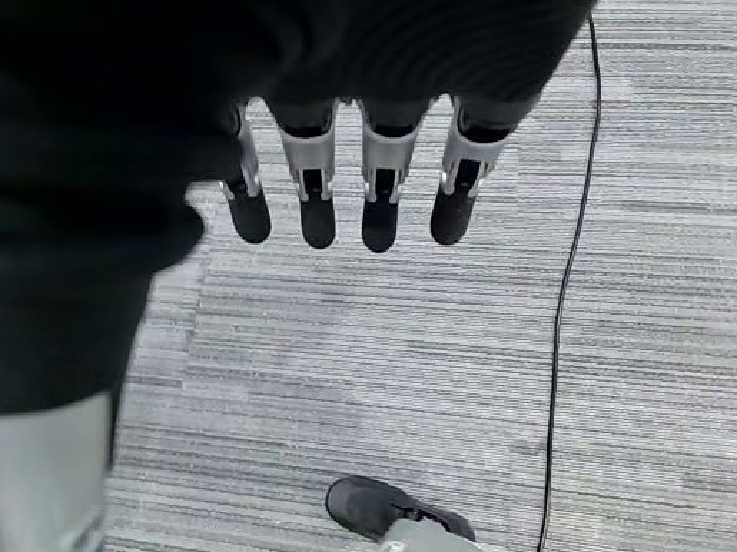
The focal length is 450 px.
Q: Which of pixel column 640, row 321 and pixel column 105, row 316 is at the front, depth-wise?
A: pixel column 105, row 316
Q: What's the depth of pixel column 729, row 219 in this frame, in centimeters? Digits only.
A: 63
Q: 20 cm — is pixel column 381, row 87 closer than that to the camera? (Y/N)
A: Y
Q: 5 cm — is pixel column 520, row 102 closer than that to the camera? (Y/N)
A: N
